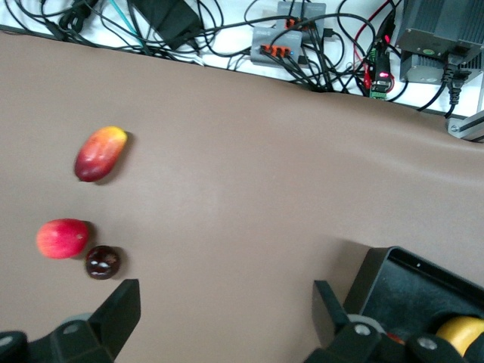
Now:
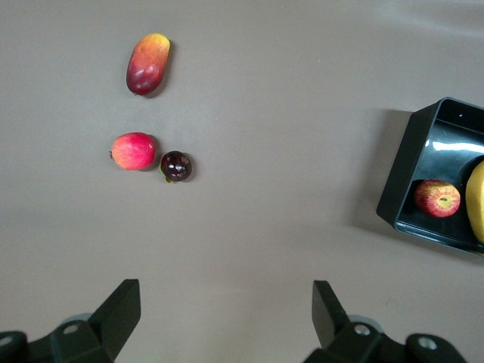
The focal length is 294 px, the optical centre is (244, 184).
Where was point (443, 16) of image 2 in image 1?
[408, 152]
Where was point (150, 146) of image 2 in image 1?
[80, 236]
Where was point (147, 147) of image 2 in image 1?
[74, 238]
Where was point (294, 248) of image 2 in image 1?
out of view
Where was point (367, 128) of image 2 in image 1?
[318, 255]
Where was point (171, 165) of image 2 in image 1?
[94, 262]
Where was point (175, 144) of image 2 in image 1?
[111, 236]
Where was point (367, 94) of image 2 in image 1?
[322, 218]
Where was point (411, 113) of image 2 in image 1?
[368, 247]
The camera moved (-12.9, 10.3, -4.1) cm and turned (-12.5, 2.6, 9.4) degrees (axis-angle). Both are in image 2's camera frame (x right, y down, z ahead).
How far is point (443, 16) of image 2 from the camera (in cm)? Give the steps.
Same point in image 1: (408, 152)
Lens distortion: small
With the camera's turn undone = (408, 152) rotated by (12.5, -2.6, -9.4) degrees = (387, 59)
Shift in x = 387 - 443 = -56 px
Pixels from centre = 387 - 244 = 143 px
Depth = (focal length * move right - pixels from centre * move ahead) / shift = (294 * (-12.9) - 143 * (-4.1)) / (-56) = (-3792.6 - (-586.3)) / (-56) = -3206.3 / (-56) = 57.3 cm
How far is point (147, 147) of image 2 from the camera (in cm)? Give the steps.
Same point in image 1: (74, 238)
Lens distortion: small
With the camera's turn undone = (74, 238) rotated by (12.5, -2.6, -9.4) degrees = (67, 202)
Shift in x = 67 - 147 = -80 px
Pixels from centre = 67 - 244 = -177 px
Depth = (focal length * move right - pixels from centre * move ahead) / shift = (294 * (-12.9) - (-177) * (-4.1)) / (-80) = (-3792.6 - 725.7) / (-80) = -4518.3 / (-80) = 56.5 cm
